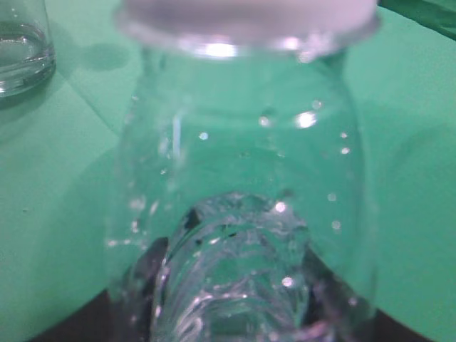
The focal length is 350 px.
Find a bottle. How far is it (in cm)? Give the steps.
Position in the image: (244, 139)
Endpoints: (117, 169), (364, 172)
Span in the image = √((364 − 117)² + (172 − 169)²) = 247 px
Actual span ≈ 17.3 cm
Depth = focal length × actual span / span in the image = 350 × 17.3 / 247 = 24.5 cm
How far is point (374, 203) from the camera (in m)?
0.23
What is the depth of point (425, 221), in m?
0.22
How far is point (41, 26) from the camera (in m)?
0.29
